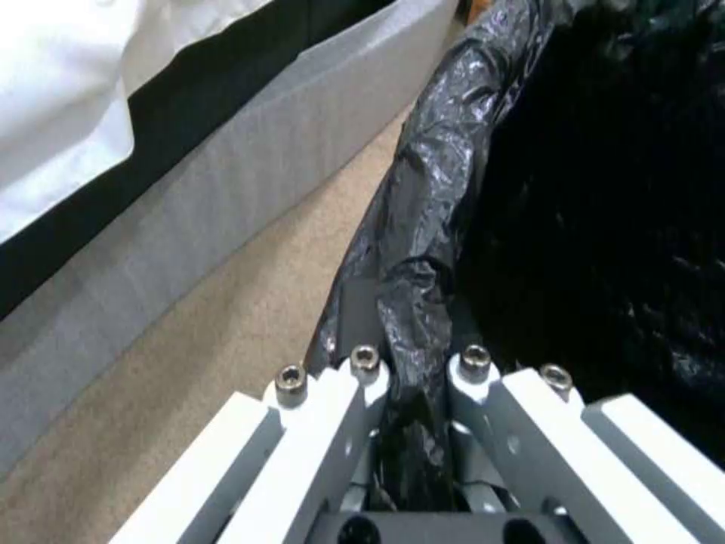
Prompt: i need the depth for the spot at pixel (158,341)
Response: 0.491 meters

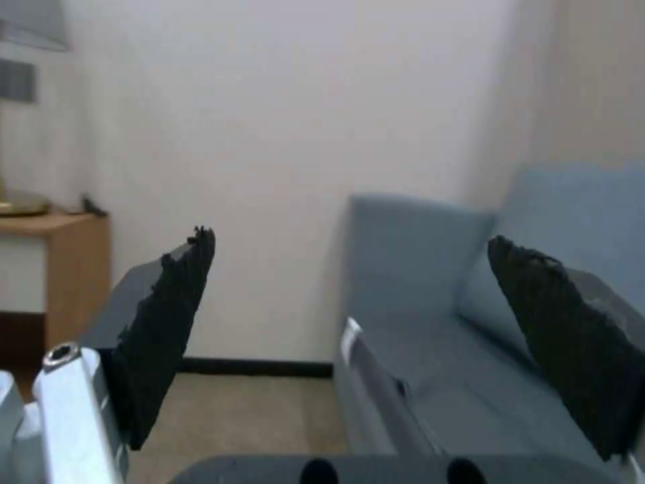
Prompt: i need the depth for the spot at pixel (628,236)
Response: 0.701 meters

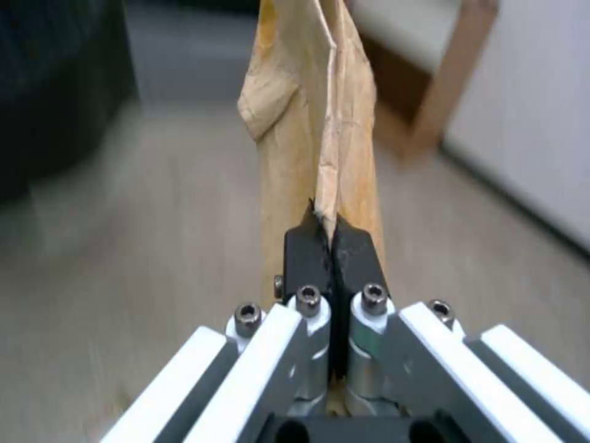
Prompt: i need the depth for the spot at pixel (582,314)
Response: 0.750 meters

